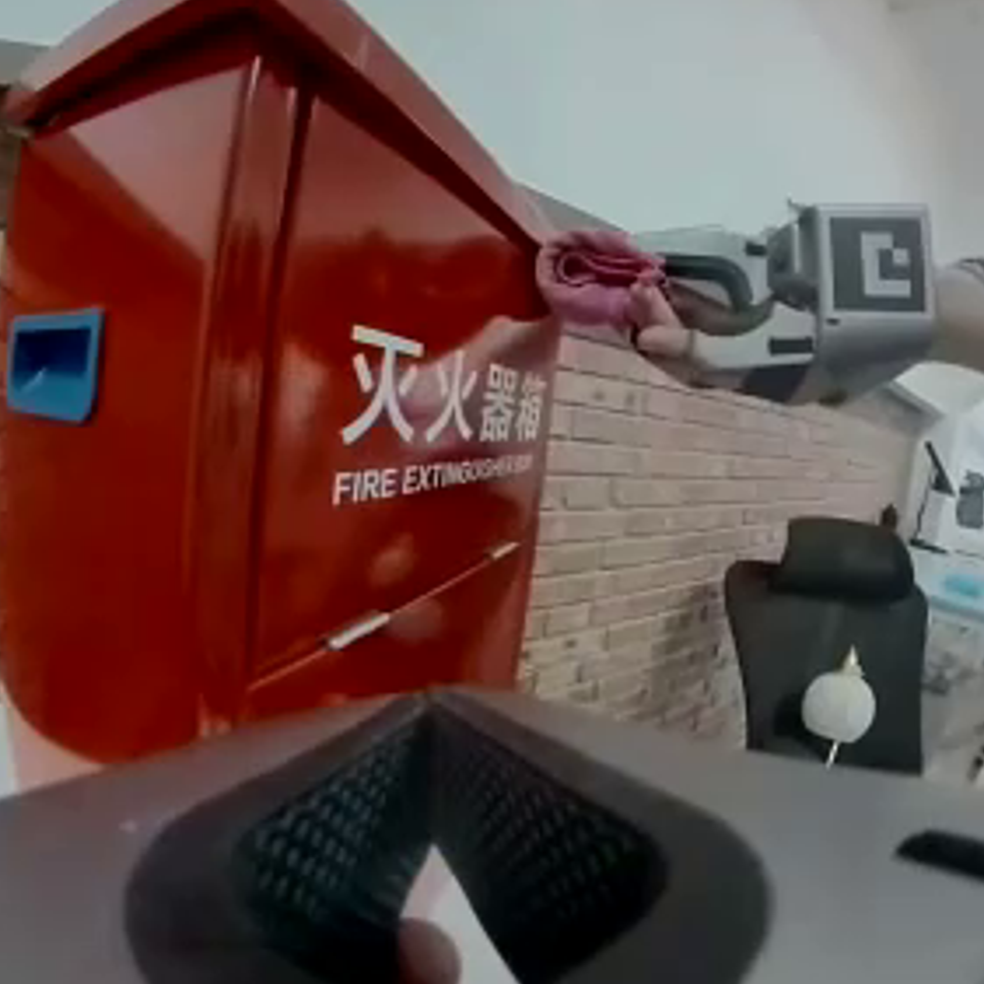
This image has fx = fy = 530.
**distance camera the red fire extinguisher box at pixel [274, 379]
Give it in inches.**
6.0in.

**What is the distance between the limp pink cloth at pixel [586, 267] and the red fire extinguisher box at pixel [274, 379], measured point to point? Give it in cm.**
21.8cm.

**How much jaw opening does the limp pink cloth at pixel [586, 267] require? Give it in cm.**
7.1cm.

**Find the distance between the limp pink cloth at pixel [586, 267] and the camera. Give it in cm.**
29.8cm.

